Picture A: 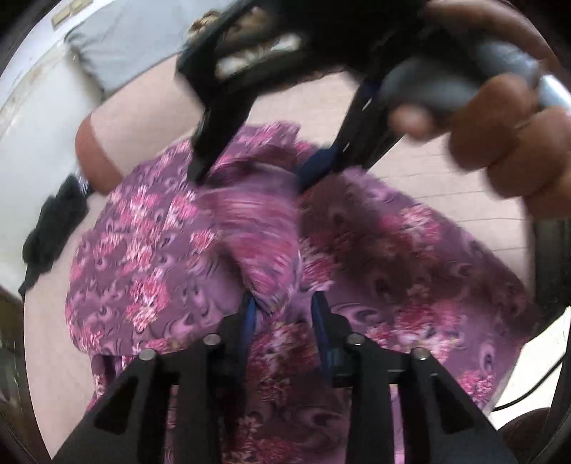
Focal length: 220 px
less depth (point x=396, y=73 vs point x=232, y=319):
point x=396, y=73
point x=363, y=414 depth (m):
0.044
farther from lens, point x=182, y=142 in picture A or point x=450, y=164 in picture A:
point x=182, y=142 in picture A
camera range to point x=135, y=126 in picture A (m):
0.394
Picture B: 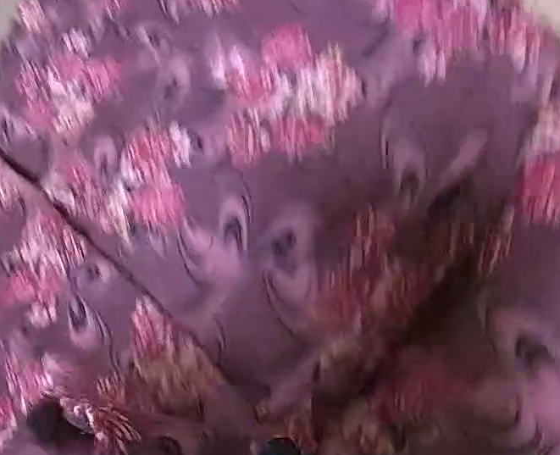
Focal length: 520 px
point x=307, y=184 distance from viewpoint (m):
0.181
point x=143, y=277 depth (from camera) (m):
0.213
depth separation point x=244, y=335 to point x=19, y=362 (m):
0.059
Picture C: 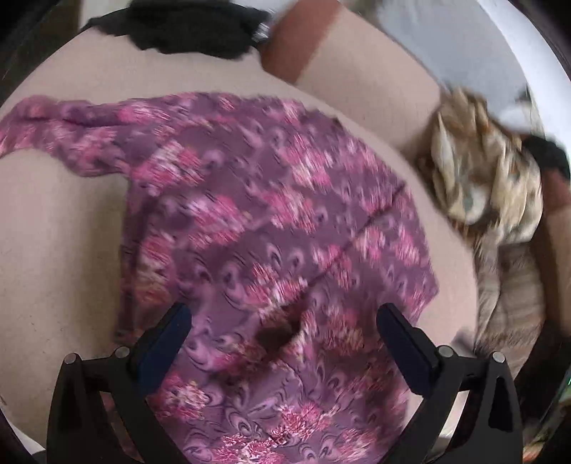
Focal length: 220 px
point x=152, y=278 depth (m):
0.133
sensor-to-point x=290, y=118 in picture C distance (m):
0.269
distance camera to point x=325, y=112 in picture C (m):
0.390
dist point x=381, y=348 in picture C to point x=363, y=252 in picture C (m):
0.128
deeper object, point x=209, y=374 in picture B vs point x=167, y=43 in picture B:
point x=167, y=43 in picture B
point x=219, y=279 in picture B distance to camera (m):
0.193
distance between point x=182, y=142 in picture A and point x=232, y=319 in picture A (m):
0.408
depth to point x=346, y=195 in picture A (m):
0.194
